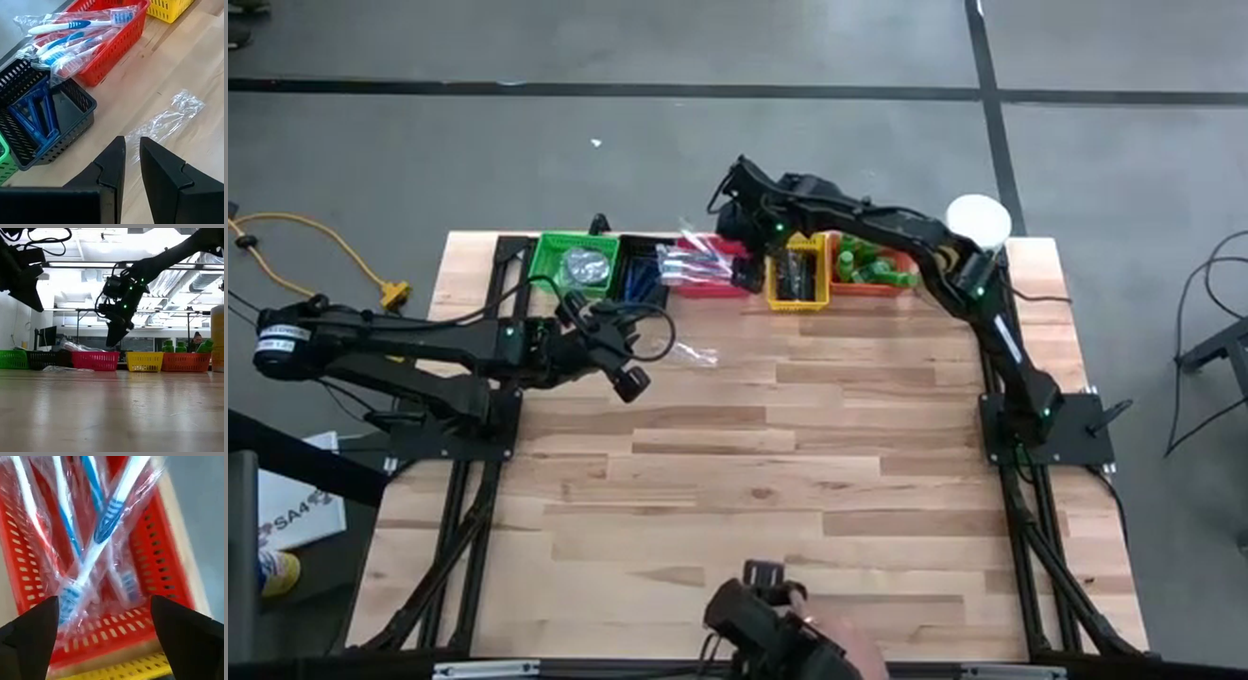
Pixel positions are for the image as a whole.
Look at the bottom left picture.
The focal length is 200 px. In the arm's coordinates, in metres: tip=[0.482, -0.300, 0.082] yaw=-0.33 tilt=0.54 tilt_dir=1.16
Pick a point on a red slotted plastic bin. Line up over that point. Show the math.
Red slotted plastic bin: at (169, 574)
Where the gripper would land: (98, 602)
Offset right in the picture ≈ 0.049 m
Offset up in the picture ≈ 0.020 m
Picture right, in the arm's axes = (cos(yaw), sin(yaw)) = (cos(-0.33), sin(-0.33)) = (0.946, -0.324)
Picture up, in the arm's axes = (-sin(yaw), cos(yaw)) = (0.324, 0.946)
Move = offset right × picture right + offset up × picture up = 0.049 × (0.946, -0.324) + 0.020 × (0.324, 0.946) = (0.053, 0.003) m
New position = tip + move = (0.482, -0.300) + (0.053, 0.003) = (0.535, -0.297) m
Length of the move = √(0.053² + 0.003²) = 0.053 m
Lined up already (within 0.02 m)? 0.053 ≥ 0.02, so no
